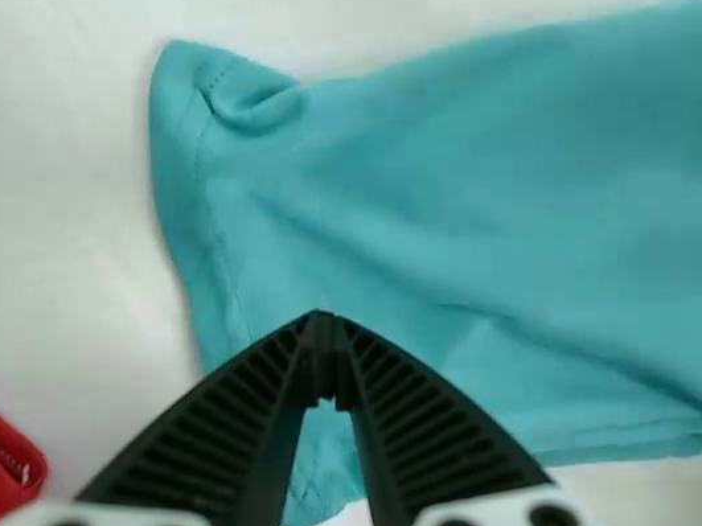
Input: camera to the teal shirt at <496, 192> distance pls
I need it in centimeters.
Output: 18.6 cm
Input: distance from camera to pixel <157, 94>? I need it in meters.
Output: 0.182 m
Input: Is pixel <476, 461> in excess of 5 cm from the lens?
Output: yes
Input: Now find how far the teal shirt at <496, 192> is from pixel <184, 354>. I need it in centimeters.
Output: 12.0 cm
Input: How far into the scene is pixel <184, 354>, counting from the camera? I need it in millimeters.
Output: 212 mm
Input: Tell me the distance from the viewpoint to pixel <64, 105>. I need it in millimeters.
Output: 186 mm
